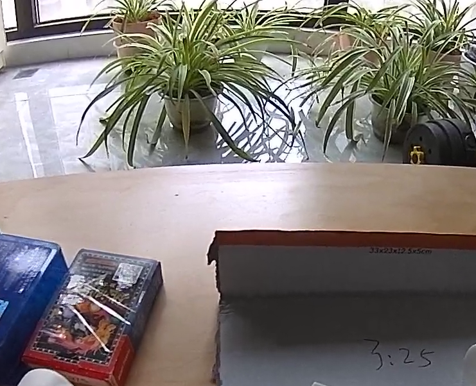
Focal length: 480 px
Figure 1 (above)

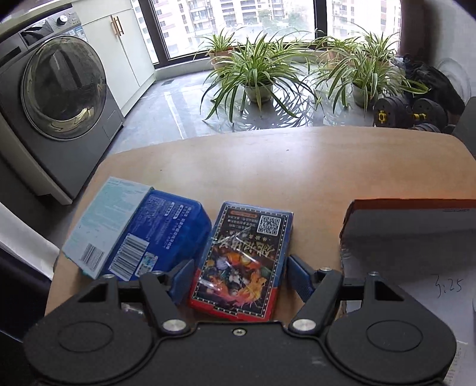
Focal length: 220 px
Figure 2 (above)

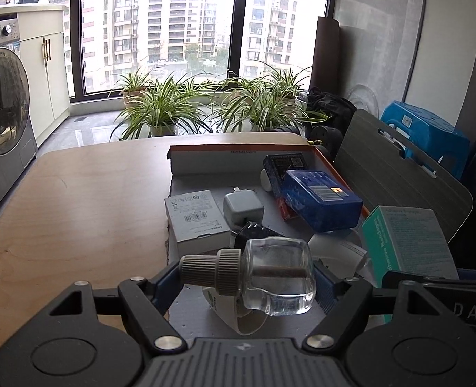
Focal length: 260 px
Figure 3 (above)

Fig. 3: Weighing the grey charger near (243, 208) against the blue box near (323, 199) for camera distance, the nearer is the blue box.
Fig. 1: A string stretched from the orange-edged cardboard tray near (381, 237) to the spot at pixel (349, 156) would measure 915 millimeters.
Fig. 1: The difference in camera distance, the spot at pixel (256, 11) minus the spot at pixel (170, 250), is 1224 millimeters.
